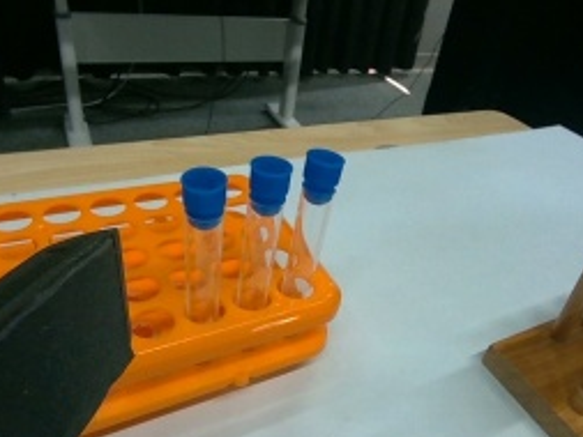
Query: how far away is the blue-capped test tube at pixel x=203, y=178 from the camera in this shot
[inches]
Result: 7.1 in
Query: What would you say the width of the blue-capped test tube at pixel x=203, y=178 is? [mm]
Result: 14 mm
